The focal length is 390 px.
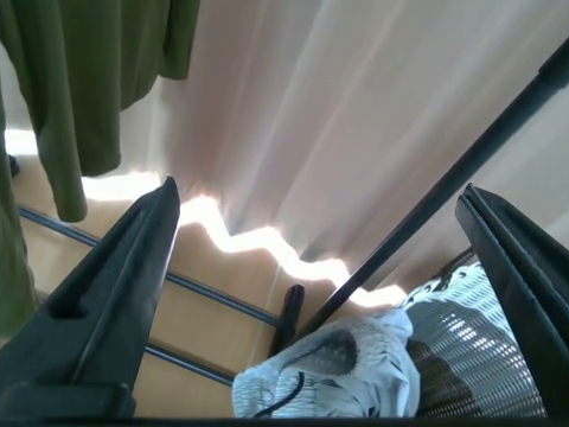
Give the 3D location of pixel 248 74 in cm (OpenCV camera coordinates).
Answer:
(-5.8, -22.5, 62.0)

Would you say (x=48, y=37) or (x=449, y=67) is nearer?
(x=48, y=37)

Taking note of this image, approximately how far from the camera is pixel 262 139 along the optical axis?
2.355 ft

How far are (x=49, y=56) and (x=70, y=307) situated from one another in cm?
35.9

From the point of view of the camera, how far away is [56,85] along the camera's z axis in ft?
1.275

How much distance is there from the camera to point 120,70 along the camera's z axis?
1.703 ft

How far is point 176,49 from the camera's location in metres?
0.586

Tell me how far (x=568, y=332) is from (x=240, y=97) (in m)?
0.623

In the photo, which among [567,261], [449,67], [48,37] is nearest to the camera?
[567,261]

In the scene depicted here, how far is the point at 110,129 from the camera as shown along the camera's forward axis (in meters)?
0.513

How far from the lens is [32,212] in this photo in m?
0.791

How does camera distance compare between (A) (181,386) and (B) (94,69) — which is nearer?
(B) (94,69)

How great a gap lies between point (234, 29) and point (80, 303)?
0.546 m

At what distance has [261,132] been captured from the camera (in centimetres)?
70.4

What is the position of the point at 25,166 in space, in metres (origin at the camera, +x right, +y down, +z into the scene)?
(-0.570, -0.103, 0.848)

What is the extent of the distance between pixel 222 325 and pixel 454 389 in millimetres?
480

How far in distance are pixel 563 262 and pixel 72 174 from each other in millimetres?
494

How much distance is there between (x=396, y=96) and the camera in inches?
23.74

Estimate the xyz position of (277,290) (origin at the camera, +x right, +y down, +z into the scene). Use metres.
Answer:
(-0.014, 0.179, 0.899)

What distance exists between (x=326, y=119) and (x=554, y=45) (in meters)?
0.341

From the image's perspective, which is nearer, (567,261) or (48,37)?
(567,261)

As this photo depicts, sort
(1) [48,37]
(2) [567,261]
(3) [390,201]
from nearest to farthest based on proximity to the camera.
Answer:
(2) [567,261] → (1) [48,37] → (3) [390,201]

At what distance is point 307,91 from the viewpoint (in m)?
0.624
